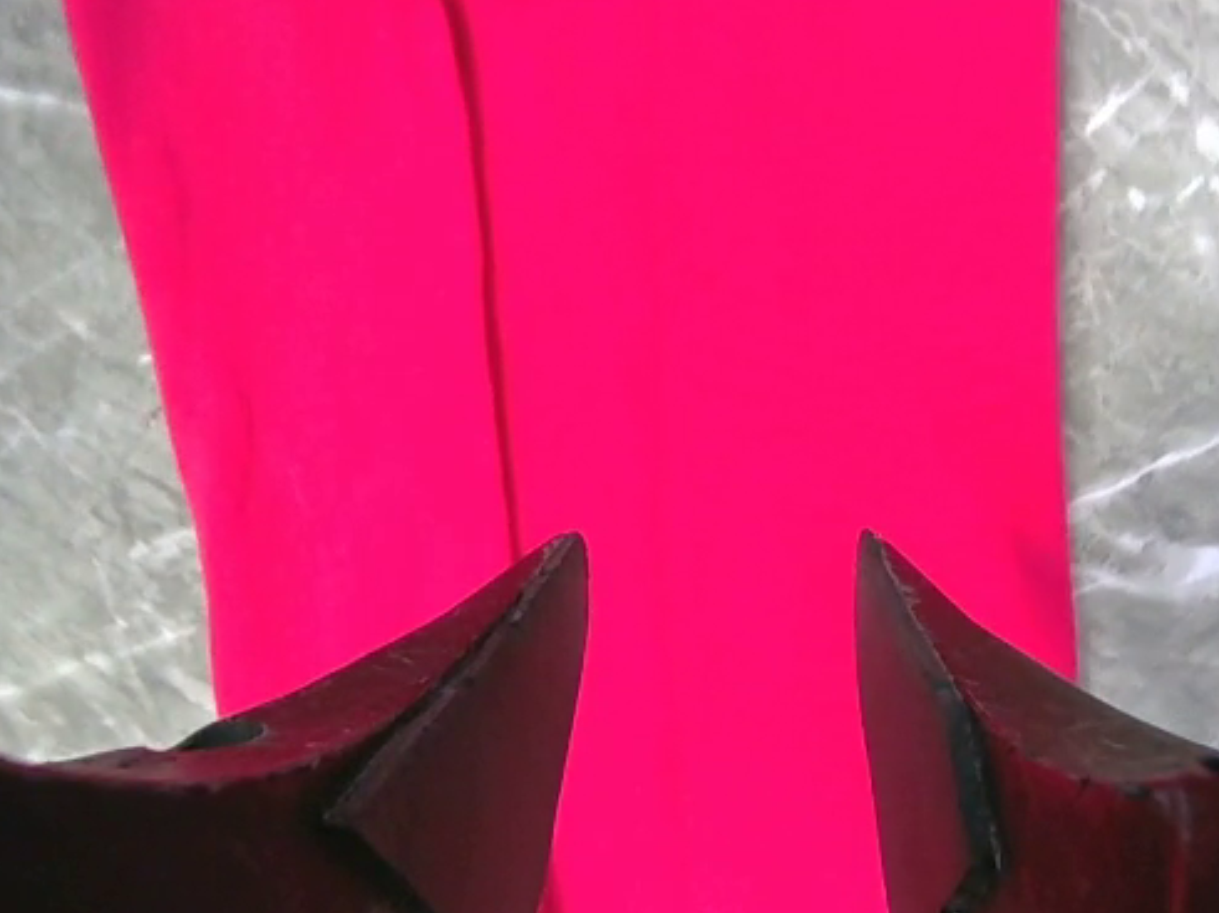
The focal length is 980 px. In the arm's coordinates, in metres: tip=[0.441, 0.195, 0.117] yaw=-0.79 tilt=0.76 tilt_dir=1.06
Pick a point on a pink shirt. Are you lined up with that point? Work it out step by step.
Pink shirt: at (602, 194)
Spot straight below the gripper: (831, 458)
Gap right in the image ~ -0.058 m
Gap up in the image ~ 0.064 m
Image right, in the arm's axes = (cos(yaw), sin(yaw)) = (cos(-0.79), sin(-0.79)) = (0.704, -0.710)
Image up, in the arm's axes = (-sin(yaw), cos(yaw)) = (0.710, 0.704)
Move = gap right * image right + gap up * image up = -0.058 * (0.704, -0.710) + 0.064 * (0.710, 0.704) = (0.005, 0.086) m
Goal = tip + move = (0.441, 0.195) + (0.005, 0.086) = (0.446, 0.281) m
Distance to move = sqrt(0.005**2 + 0.086**2) = 0.086 m
Lined up (within 0.02 m)? 0.086 >= 0.02, so no
